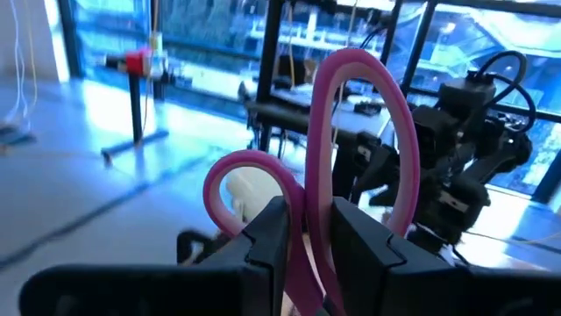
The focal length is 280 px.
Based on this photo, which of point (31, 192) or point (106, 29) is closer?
point (31, 192)

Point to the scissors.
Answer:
(351,167)

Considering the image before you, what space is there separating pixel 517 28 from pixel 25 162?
158.57 inches

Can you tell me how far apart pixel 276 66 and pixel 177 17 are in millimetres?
2878

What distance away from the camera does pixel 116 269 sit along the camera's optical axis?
36mm

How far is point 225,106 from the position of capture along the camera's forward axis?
3.587 metres

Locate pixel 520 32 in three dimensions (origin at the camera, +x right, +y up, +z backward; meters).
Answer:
(1.896, 1.027, -2.245)

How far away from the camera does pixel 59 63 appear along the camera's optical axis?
3858 millimetres

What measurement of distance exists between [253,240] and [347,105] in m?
1.102

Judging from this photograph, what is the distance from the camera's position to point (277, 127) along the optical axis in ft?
3.092

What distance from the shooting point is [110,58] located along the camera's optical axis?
214.9cm

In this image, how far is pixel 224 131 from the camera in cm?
342.6

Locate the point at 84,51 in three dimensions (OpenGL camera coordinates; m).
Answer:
(-2.786, 1.546, -3.940)

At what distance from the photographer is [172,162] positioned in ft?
8.423

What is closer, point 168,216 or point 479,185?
point 479,185

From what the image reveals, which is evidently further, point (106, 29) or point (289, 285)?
point (106, 29)

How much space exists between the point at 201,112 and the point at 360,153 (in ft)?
12.085

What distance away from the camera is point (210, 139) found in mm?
3157
